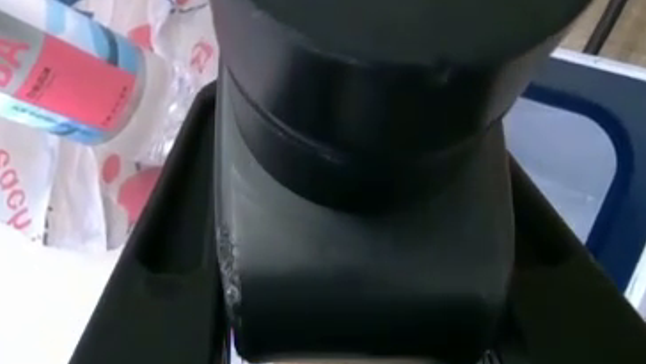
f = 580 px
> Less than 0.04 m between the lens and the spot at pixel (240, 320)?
no
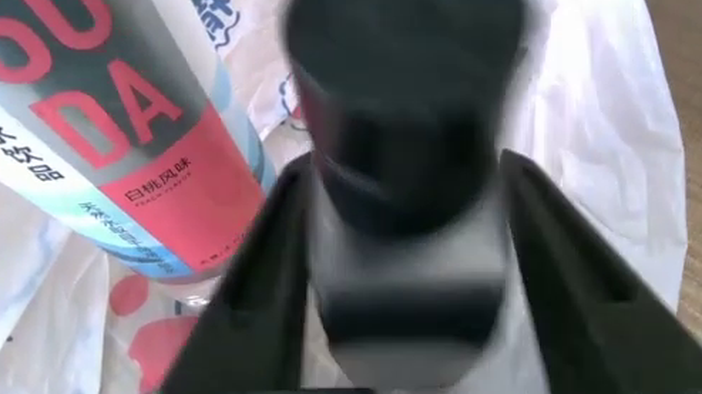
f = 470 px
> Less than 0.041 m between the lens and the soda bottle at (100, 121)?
no
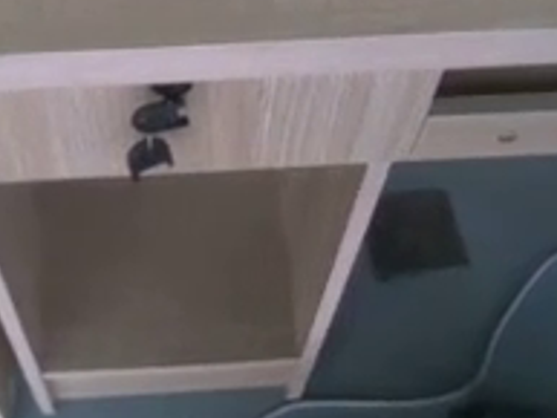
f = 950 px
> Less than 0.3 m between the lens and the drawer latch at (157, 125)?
no
